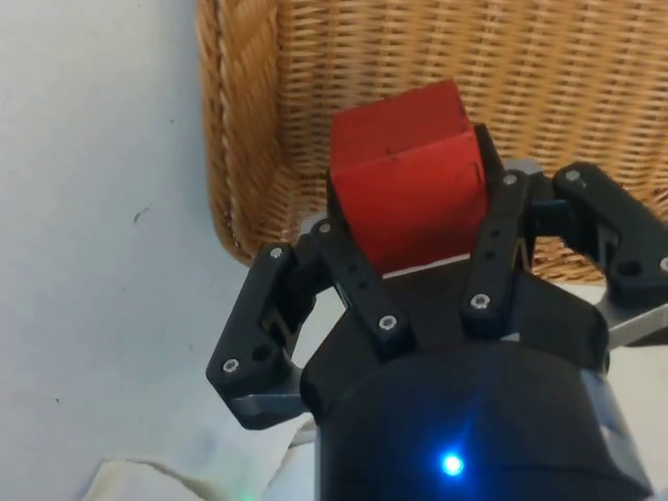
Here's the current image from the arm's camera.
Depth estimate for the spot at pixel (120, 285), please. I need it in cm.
~43 cm
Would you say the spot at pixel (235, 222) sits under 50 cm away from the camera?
yep
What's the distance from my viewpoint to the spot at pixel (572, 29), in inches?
~13 in
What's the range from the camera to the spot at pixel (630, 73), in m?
~0.33 m
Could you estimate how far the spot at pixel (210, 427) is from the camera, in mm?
~545 mm
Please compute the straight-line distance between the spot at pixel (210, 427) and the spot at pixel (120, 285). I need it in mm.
~172 mm
